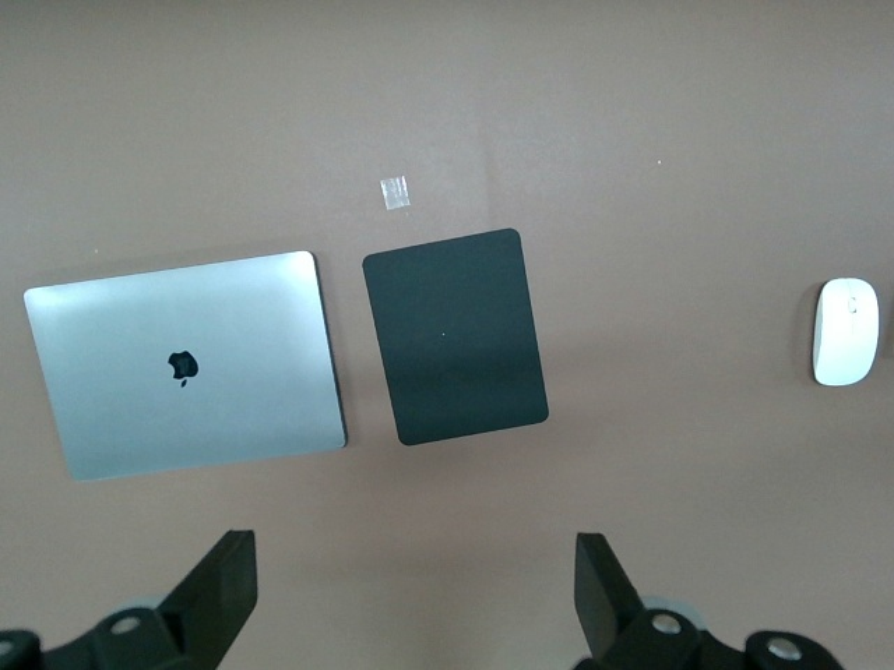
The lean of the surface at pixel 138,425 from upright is 89°.
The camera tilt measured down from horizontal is 81°.
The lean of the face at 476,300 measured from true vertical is 90°.
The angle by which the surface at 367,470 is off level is 0°.
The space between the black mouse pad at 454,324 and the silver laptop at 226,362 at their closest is 4.7 centimetres.
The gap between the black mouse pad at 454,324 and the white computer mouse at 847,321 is 28.3 centimetres.
